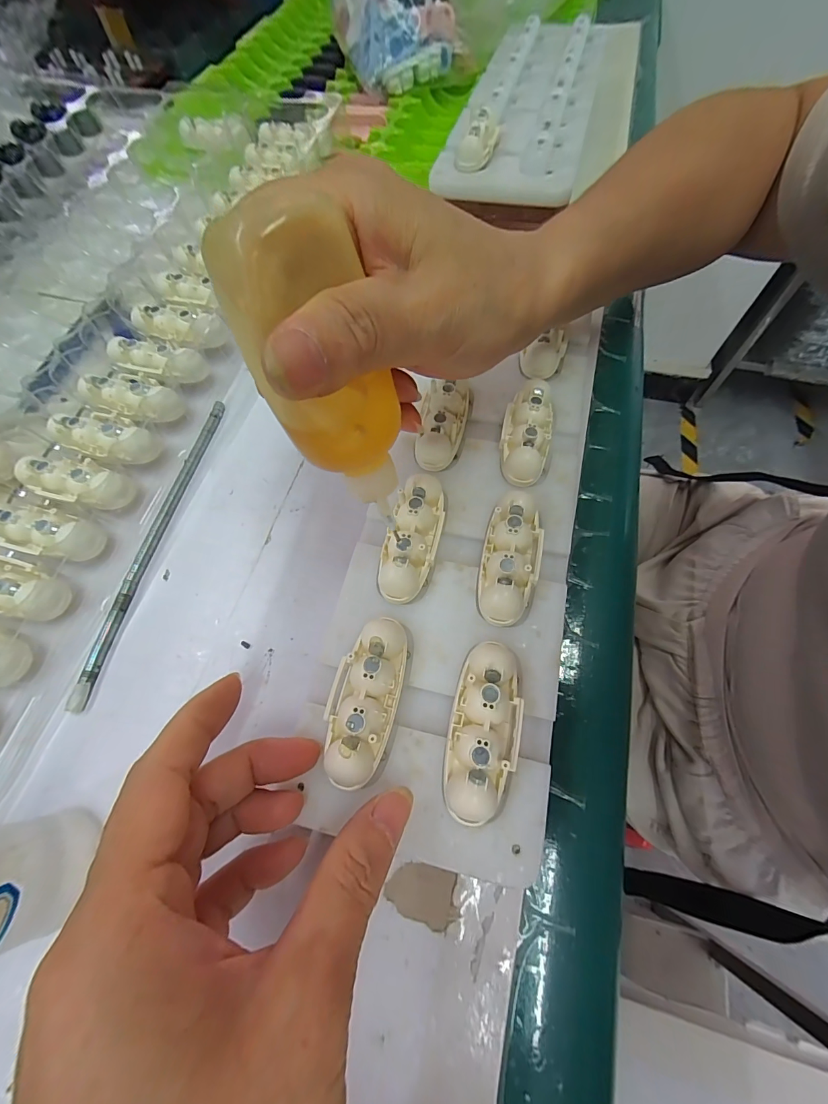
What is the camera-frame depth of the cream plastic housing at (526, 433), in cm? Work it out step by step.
Opposite edges: (535, 381), (518, 486)
True span across the line of sight ~ 5.5 cm
Span in the image = sqrt((535 - 518)**2 + (486 - 381)**2) = 106 px
Focal length ~ 410 px
Depth = focal length * true span / span in the image = 410 * 5.5 / 106 = 21.3 cm
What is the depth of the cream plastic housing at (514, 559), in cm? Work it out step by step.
Opposite edges: (522, 492), (500, 626)
True span across the line of sight ~ 6.0 cm
Span in the image = sqrt((522 - 500)**2 + (626 - 492)**2) = 136 px
Depth = focal length * true span / span in the image = 410 * 6.0 / 136 = 18.1 cm
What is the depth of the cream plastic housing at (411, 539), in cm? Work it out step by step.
Opposite edges: (428, 475), (396, 604)
True span across the line of sight ~ 6.1 cm
Span in the image = sqrt((428 - 396)**2 + (604 - 475)**2) = 133 px
Depth = focal length * true span / span in the image = 410 * 6.1 / 133 = 18.8 cm
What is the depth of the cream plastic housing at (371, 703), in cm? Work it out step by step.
Opposite edges: (388, 618), (341, 789)
True span across the line of sight ~ 7.0 cm
Span in the image = sqrt((388 - 341)**2 + (789 - 618)**2) = 177 px
Depth = focal length * true span / span in the image = 410 * 7.0 / 177 = 16.2 cm
